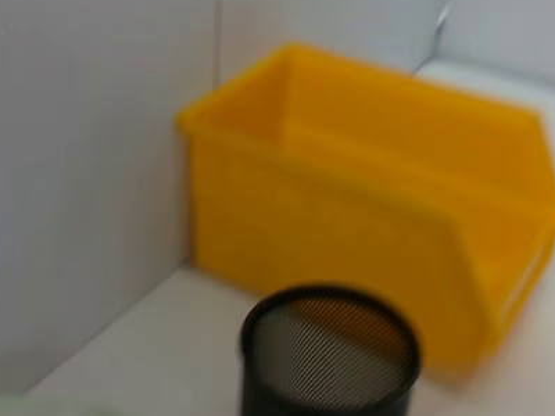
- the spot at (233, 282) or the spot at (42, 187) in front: spot at (42, 187)
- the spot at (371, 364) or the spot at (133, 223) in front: spot at (371, 364)
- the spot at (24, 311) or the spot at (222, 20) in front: spot at (24, 311)
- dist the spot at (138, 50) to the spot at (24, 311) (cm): 15.6
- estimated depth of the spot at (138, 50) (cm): 46.4
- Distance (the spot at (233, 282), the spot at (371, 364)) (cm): 17.1
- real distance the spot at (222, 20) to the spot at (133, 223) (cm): 13.9
